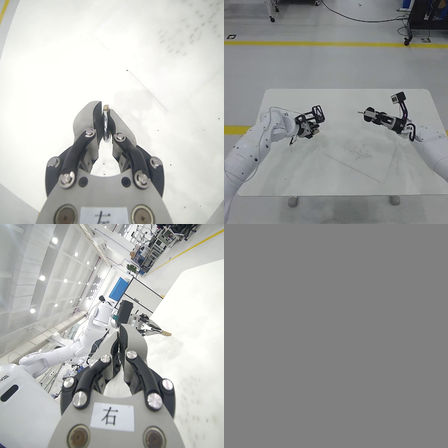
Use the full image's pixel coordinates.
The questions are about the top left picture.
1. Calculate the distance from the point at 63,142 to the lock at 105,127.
Taking depth into account, the point at 63,142 and the lock at 105,127 are 6.3 in apart.
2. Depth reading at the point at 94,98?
From where the picture was taken, the point at 94,98 is about 7.8 in away.
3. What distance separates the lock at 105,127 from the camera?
The lock at 105,127 has a depth from the camera of 4.0 in.
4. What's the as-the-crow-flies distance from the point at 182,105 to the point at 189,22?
A string stretched from the point at 182,105 to the point at 189,22 would measure 5.6 in.
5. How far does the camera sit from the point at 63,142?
Looking through the camera, the point at 63,142 is about 8.5 in away.
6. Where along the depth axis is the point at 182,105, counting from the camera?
In this image, the depth of the point at 182,105 is roughly 7.1 in.
